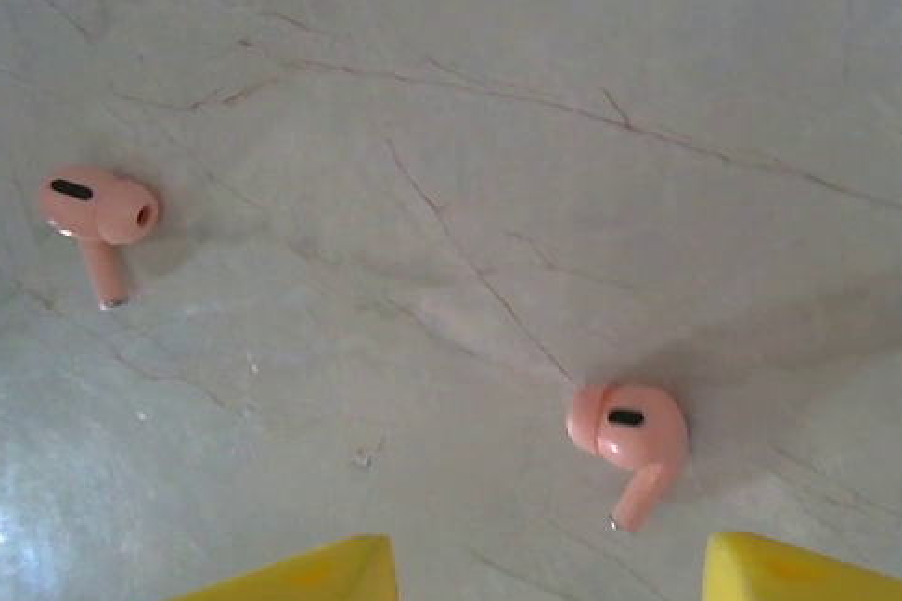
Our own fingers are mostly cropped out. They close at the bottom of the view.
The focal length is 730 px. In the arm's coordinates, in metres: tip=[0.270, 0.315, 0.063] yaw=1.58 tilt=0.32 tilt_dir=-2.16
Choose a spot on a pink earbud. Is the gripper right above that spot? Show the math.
Pink earbud: pixel (101, 210)
Going straight down, the gripper lands at: (609, 426)
Error right in the picture ≈ -0.105 m
Error up in the picture ≈ 0.038 m
Picture right, in the arm's axes = (cos(yaw), sin(yaw)) = (cos(1.58), sin(1.58)) = (-0.009, 1.000)
Picture up, in the arm's axes = (-sin(yaw), cos(yaw)) = (-1.000, -0.009)
Move = error right × picture right + error up × picture up = -0.105 × (-0.009, 1.000) + 0.038 × (-1.000, -0.009) = (-0.037, -0.105) m
Goal = tip + move = (0.270, 0.315) + (-0.037, -0.105) = (0.233, 0.210) m
Length of the move = √((-0.037)² + (-0.105)²) = 0.111 m
Lined up (within 0.02 m)? 0.111 ≥ 0.02, so no
